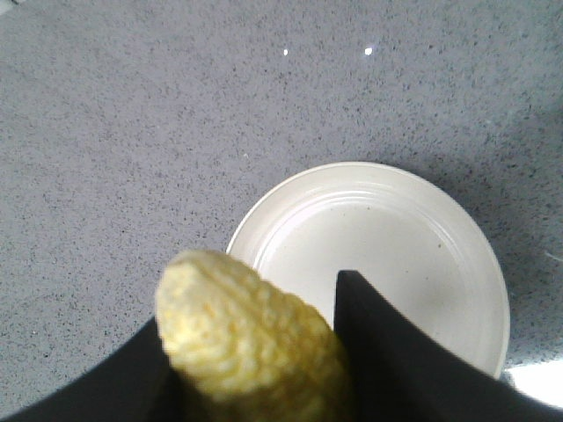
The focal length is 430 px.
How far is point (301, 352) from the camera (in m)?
0.087
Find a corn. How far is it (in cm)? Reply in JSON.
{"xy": [260, 355], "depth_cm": 8.2}
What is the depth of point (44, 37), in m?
0.540
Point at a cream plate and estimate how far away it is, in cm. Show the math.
Position in the image: (376, 220)
Edge pixels: (251, 210), (506, 291)
Apparent size = √((506 − 251)² + (291 − 210)²) = 268 px
True size ≈ 18.1 cm
Distance from the camera = focal length × true size ÷ apparent size = 430 × 18.1 ÷ 268 = 29.0 cm
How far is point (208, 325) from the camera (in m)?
0.081
